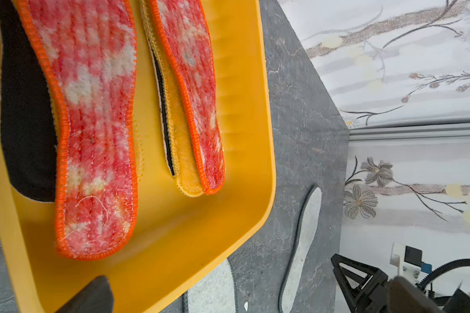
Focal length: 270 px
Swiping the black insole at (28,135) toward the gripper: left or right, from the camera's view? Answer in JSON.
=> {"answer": "right"}
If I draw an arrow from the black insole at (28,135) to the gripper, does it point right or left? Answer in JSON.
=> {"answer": "right"}
